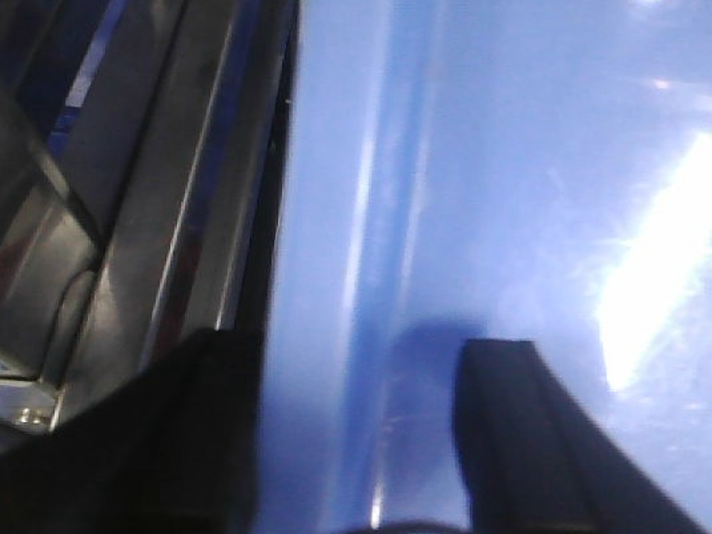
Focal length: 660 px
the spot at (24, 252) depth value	7.8 inches.
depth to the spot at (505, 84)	6.5 inches.
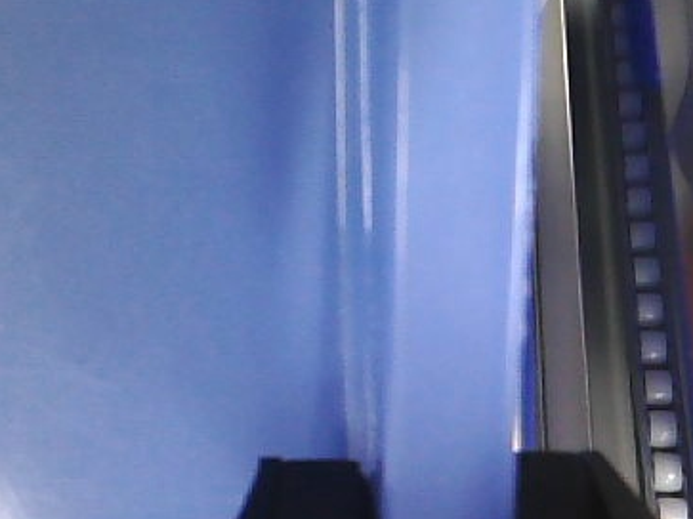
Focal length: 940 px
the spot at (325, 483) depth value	4.0 inches.
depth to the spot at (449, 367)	3.8 inches.
